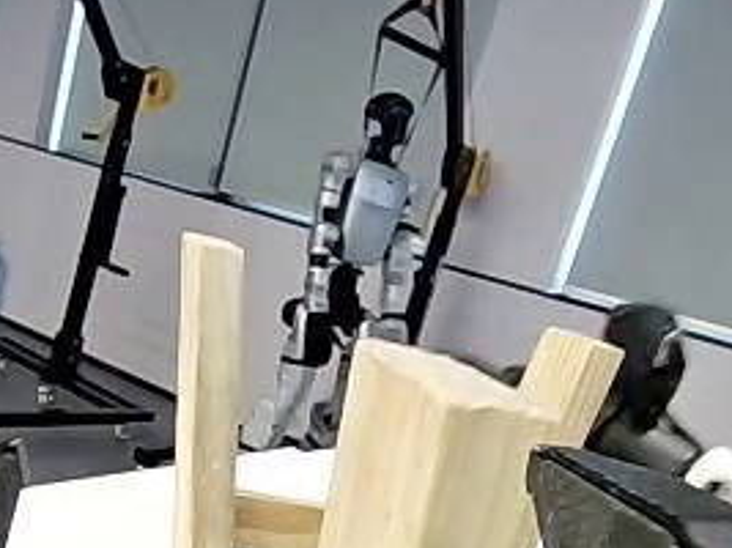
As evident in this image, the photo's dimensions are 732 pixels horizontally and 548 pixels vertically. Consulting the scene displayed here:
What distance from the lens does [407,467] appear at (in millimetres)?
128

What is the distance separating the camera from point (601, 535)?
8.2cm

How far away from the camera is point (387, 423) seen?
5.37 inches

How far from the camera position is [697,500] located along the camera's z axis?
79 millimetres

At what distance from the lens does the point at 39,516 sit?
53.4 centimetres

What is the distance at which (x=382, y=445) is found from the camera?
0.452ft

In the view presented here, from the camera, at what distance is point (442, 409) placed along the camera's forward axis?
0.119 metres

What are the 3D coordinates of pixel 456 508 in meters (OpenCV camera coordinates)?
(0.013, 0.035, 0.121)

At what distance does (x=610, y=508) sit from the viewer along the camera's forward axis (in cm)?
8.0

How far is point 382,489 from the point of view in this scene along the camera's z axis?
0.447ft
